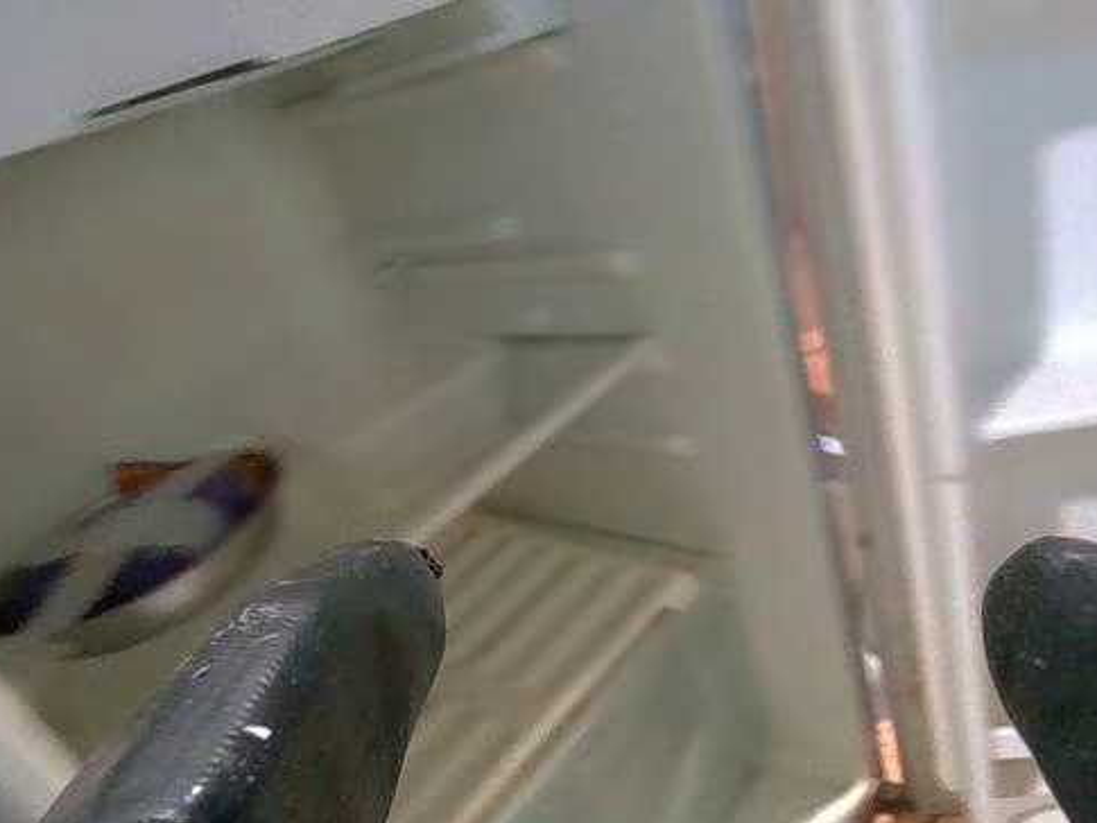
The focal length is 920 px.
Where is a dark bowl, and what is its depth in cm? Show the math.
Position in the image: (130, 543)
Opposite edges: (46, 642), (257, 448)
Apparent size = sqrt((257 - 46)^2 + (642 - 448)^2) = 287 px
Physical size ≈ 13.2 cm
Distance from the camera = focal length * physical size / apparent size = 920 * 13.2 / 287 = 42.3 cm
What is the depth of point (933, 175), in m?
0.359
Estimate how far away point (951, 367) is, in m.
0.404
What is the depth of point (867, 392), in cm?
48.1
